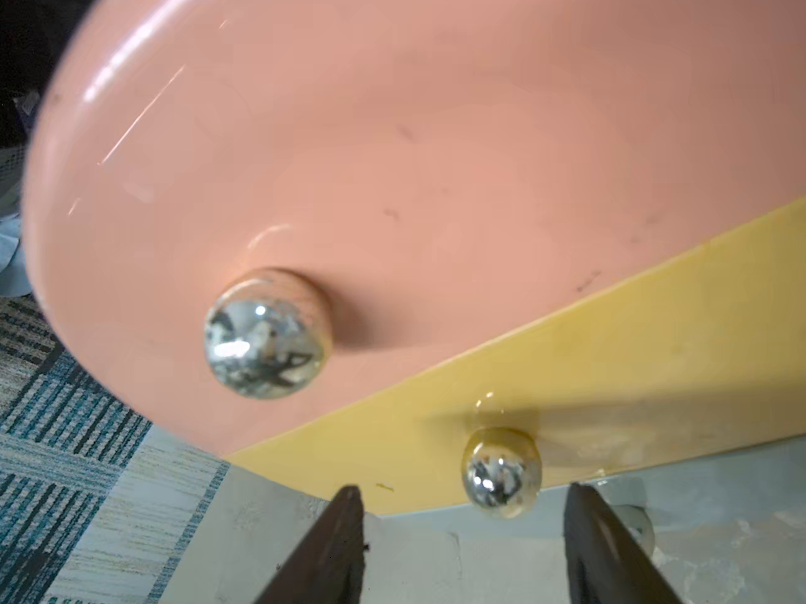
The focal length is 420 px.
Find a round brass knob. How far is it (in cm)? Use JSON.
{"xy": [515, 485], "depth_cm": 10.8}
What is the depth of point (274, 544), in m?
0.42
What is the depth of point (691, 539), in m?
0.20
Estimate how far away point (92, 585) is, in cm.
54.3
